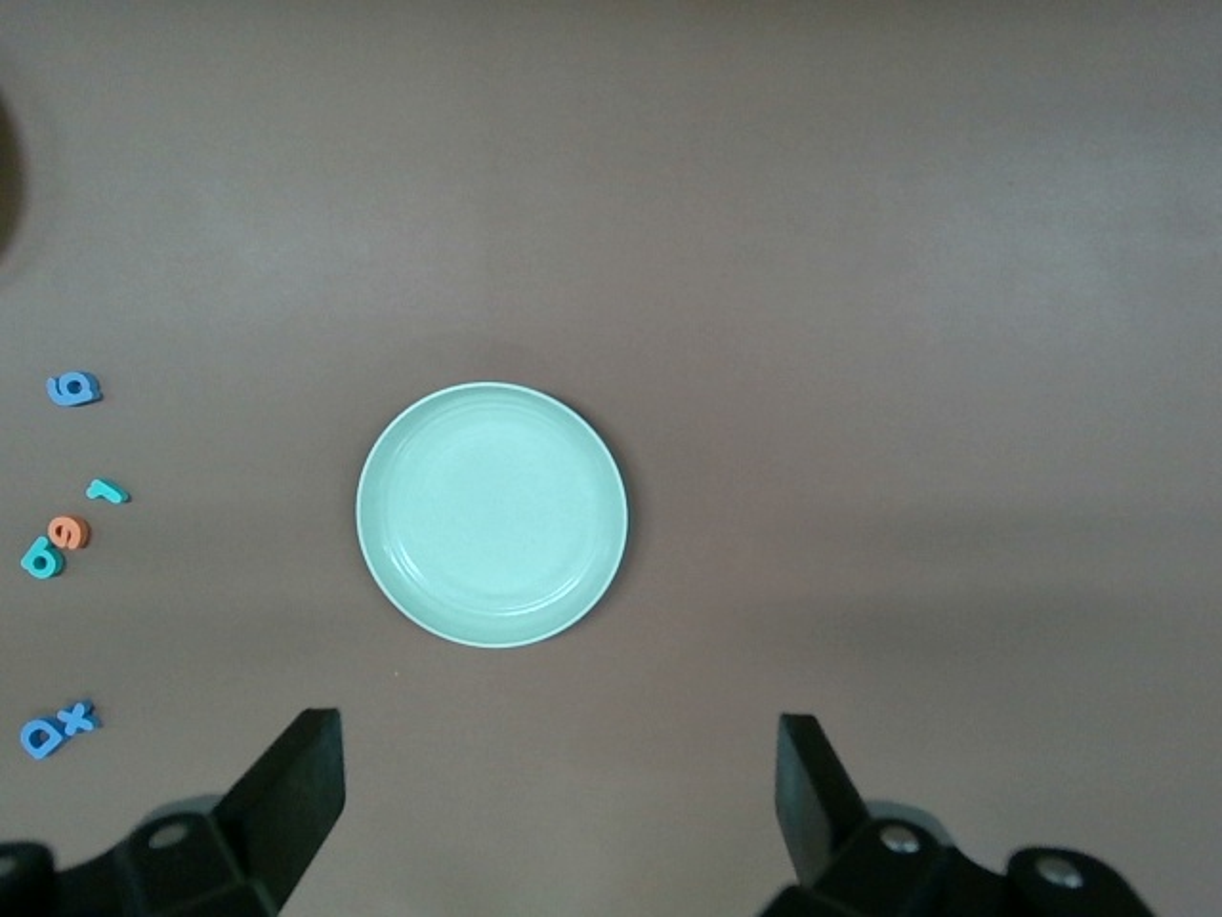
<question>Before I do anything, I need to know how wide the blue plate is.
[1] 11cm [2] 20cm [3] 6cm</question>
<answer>2</answer>
